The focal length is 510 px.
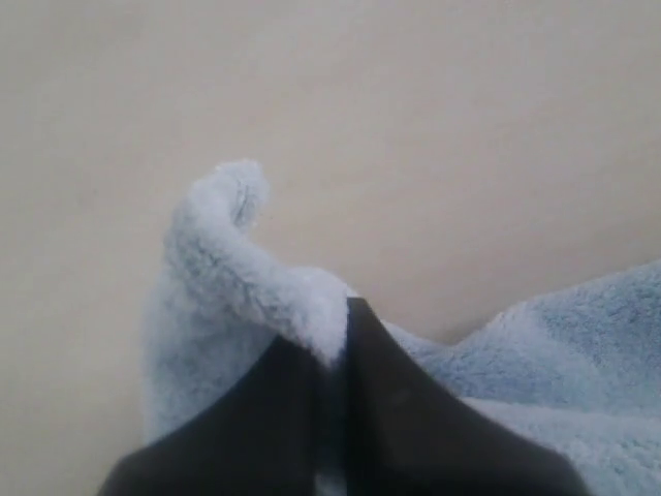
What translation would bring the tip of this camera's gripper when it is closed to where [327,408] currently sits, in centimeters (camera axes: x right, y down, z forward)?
(-0.2, 0.7, -1.2)

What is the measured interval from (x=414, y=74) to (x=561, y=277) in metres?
0.105

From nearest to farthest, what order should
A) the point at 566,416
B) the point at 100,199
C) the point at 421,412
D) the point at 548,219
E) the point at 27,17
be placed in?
the point at 421,412
the point at 566,416
the point at 548,219
the point at 100,199
the point at 27,17

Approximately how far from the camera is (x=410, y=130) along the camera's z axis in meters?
0.218

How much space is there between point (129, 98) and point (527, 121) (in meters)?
0.209

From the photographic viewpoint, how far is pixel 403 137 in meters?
0.218

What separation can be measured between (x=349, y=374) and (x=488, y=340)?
9.4cm

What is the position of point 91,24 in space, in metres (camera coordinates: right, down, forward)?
(-0.146, -0.124, 0.317)

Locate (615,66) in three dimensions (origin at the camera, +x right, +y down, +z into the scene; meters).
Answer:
(0.109, -0.060, 0.195)

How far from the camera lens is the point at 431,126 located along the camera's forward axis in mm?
215

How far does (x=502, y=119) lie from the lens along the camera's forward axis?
0.672 feet

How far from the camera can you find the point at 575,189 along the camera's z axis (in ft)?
0.614

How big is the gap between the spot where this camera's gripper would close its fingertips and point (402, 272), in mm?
87

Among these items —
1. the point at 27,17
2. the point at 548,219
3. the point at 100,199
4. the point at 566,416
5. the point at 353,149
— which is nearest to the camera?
the point at 566,416

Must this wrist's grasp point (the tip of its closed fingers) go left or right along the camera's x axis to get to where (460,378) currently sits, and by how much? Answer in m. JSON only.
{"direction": "right", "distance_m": 0.043}

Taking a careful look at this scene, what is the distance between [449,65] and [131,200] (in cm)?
16.9

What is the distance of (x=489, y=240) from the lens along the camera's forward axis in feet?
0.633

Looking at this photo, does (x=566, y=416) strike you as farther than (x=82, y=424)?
No

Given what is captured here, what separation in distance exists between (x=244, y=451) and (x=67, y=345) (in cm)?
22.8

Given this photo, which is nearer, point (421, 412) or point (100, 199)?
point (421, 412)

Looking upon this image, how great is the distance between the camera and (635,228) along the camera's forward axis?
17.7 cm

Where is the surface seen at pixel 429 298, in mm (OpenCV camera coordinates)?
(38, 28, 195)

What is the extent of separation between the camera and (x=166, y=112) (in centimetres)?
27.2

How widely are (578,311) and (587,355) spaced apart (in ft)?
0.047

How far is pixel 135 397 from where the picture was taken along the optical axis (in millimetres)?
228

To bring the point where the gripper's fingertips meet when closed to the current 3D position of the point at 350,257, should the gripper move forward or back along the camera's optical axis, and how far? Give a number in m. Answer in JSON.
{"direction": "forward", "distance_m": 0.091}

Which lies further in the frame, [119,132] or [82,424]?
[119,132]
